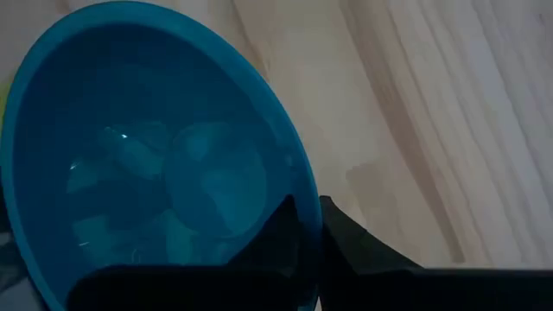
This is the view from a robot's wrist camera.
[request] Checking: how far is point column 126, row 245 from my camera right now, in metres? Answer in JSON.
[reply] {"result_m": 0.153}
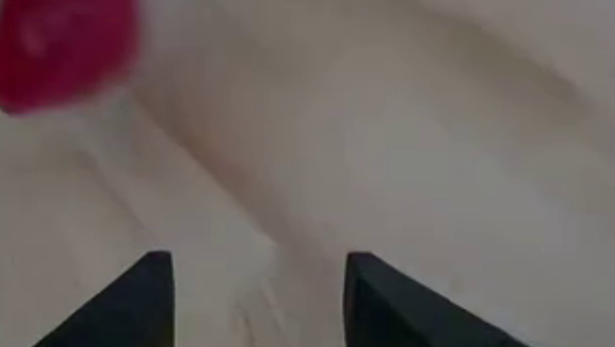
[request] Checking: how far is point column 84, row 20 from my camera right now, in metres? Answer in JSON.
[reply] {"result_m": 0.296}
